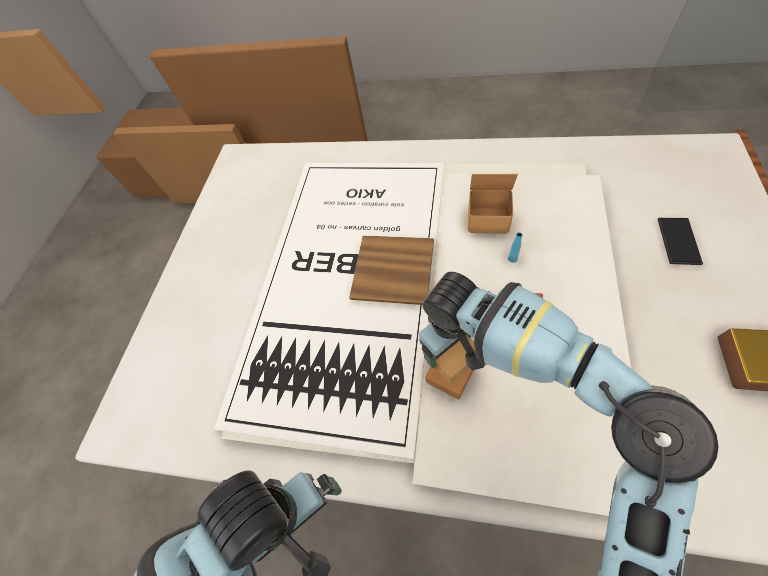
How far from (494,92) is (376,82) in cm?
87.6

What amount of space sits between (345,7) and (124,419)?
264.8cm

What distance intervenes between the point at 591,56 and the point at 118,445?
10.624 feet

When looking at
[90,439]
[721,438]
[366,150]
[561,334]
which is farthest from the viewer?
[366,150]

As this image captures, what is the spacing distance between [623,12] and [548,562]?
2.93 m

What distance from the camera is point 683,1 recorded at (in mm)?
2227

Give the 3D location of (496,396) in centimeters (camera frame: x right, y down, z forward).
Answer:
(26.7, 25.7, 91.0)

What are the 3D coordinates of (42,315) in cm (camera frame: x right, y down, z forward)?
(-195.6, 15.8, 219.7)

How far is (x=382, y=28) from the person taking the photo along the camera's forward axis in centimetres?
256.4

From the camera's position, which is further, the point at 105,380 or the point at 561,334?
the point at 105,380

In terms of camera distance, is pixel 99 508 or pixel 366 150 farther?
pixel 99 508

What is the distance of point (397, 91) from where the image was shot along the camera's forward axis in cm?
279.7

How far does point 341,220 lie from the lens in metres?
1.25

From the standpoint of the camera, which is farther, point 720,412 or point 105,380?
point 105,380

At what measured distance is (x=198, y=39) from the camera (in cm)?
279.0

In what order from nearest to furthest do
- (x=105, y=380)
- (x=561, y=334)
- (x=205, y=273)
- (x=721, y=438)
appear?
(x=561, y=334)
(x=721, y=438)
(x=205, y=273)
(x=105, y=380)

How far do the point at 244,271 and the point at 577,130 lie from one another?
2.20 metres

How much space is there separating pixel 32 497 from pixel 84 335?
77.9 cm

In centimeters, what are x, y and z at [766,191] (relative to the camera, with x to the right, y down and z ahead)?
(111.5, -28.1, 111.7)

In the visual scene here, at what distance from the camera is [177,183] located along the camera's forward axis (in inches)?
91.83

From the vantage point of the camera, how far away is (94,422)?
1037 millimetres

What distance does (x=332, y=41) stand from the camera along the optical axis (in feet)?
5.37

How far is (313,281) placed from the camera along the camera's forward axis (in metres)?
1.14
